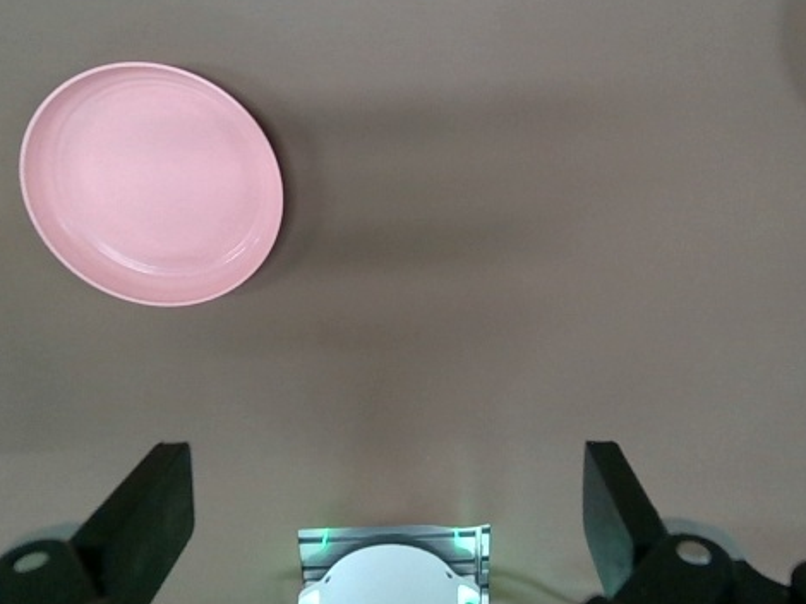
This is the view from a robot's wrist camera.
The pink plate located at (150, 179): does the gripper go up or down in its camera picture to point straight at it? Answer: up
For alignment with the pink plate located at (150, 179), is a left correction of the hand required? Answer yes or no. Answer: Yes.
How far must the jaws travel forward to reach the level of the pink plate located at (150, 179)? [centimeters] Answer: 37.0
